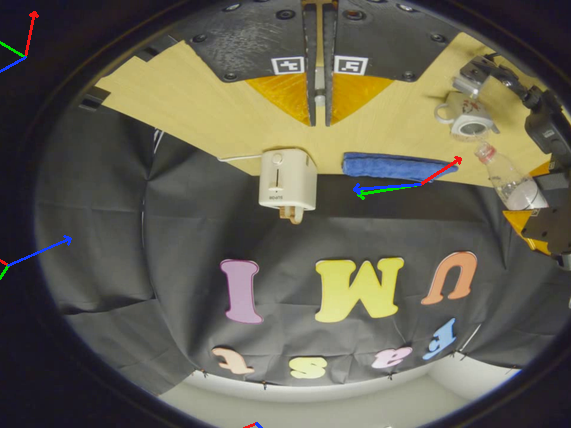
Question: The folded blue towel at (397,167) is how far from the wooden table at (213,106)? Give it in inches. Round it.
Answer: 20 inches

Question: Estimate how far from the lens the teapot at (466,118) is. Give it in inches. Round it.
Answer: 5 inches

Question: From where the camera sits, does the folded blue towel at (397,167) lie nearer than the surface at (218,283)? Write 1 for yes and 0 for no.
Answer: 1

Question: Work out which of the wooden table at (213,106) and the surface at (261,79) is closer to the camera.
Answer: the surface at (261,79)

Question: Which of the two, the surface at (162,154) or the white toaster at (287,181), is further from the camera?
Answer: the surface at (162,154)

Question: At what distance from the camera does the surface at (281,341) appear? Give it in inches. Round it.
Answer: 28 inches

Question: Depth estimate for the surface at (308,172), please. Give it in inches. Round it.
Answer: 20 inches

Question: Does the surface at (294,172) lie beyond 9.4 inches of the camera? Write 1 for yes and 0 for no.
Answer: 1

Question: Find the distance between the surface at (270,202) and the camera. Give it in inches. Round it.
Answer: 19 inches

